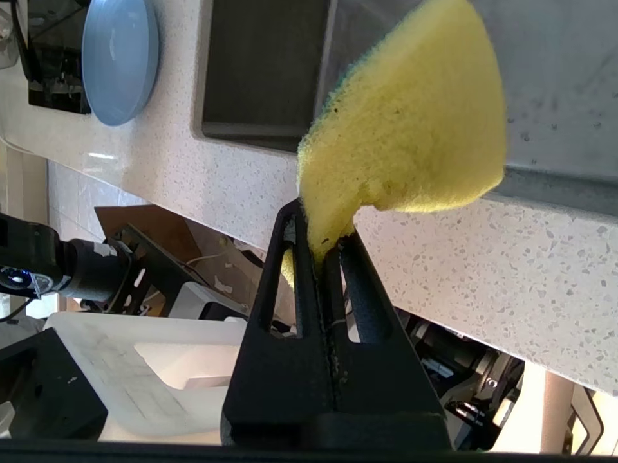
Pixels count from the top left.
Q: Note to self: check how much farther the spot at pixel (349, 48) is from the camera than the spot at pixel (191, 379). Use metres. No need to be exact. Answer in JSON.
A: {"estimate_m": 0.22}
Q: Tell which is farther away: the spot at pixel (124, 235) or the spot at pixel (50, 99). Answer in JSON.
A: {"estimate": "spot at pixel (50, 99)"}
Q: How far does the camera sit from the spot at pixel (515, 330) in metres? No need to be exact. Answer in JSON.
A: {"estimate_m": 0.28}
